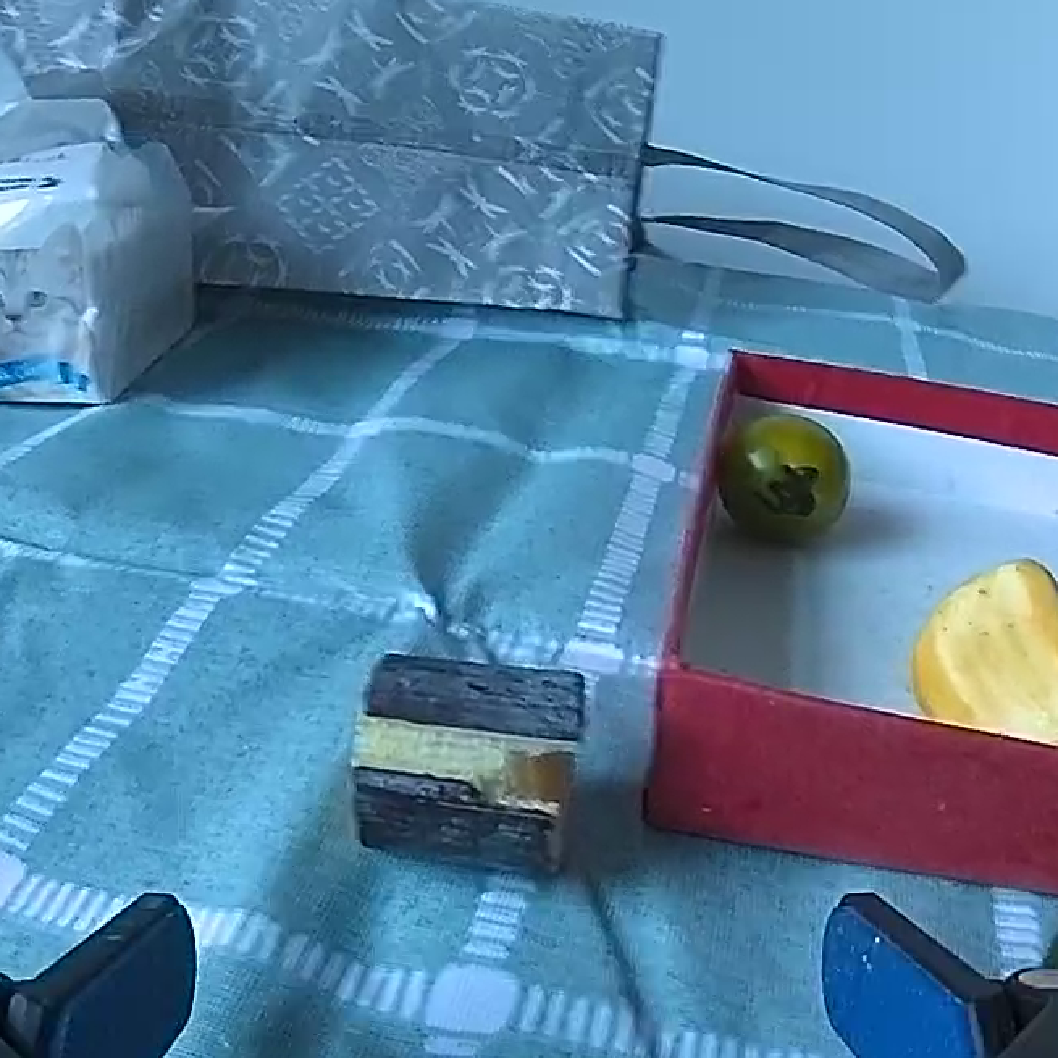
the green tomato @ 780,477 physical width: 0.034 metres
